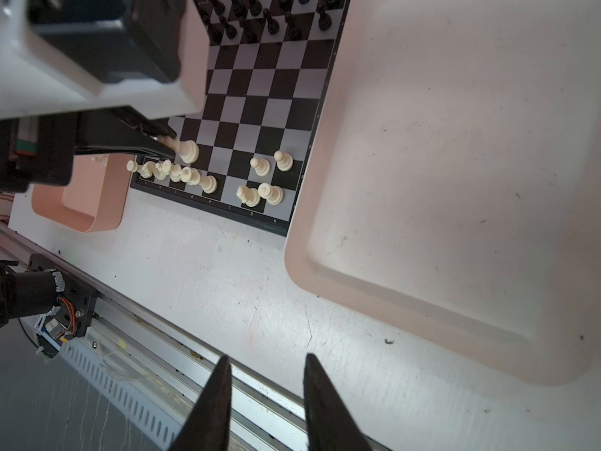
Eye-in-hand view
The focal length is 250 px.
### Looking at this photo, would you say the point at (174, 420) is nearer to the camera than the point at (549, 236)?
no

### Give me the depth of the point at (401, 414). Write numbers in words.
twenty-two centimetres

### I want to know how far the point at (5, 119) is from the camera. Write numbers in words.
nine centimetres

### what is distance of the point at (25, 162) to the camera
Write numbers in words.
nine centimetres

